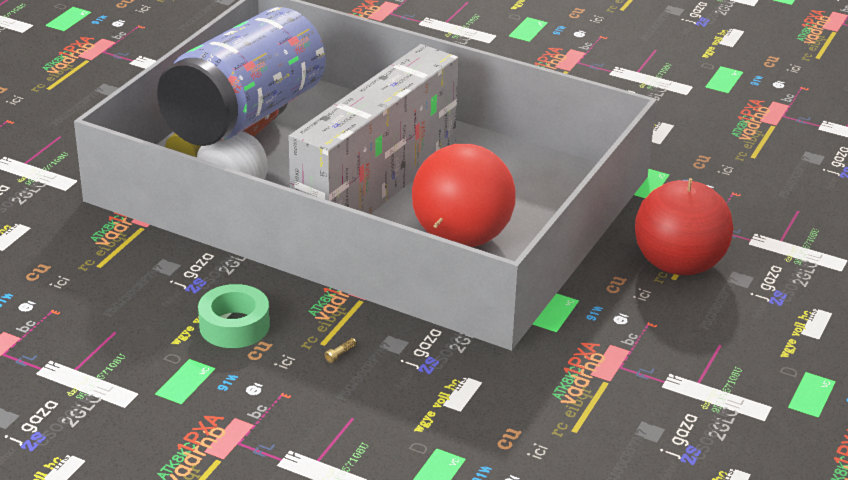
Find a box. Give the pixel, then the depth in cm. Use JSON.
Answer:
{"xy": [378, 132], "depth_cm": 129.3}

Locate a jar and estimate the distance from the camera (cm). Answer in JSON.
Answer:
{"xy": [241, 76], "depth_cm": 126.8}

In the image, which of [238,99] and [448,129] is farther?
[448,129]

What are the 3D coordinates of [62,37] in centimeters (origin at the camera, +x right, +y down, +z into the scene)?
(-33.6, -18.8, 155.7)

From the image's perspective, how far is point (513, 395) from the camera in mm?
1158

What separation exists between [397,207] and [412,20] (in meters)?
0.321

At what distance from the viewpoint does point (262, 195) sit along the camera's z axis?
48.75 inches

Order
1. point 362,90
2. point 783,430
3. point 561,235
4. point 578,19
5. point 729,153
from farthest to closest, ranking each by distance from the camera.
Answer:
1. point 578,19
2. point 729,153
3. point 362,90
4. point 561,235
5. point 783,430

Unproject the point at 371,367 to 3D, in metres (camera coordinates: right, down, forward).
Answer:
(-0.037, 0.090, 1.179)

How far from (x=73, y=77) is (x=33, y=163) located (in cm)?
14.2

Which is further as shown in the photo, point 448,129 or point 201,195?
point 448,129

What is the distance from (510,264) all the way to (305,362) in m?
0.161

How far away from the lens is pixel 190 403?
114.4 centimetres

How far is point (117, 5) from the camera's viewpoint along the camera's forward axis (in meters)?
1.611

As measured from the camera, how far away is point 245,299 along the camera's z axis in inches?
47.93

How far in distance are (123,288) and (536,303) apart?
0.307 m

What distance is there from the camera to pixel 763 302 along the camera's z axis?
4.104 feet

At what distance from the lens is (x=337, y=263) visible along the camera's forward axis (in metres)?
1.237

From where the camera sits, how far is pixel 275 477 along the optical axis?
1.087 meters
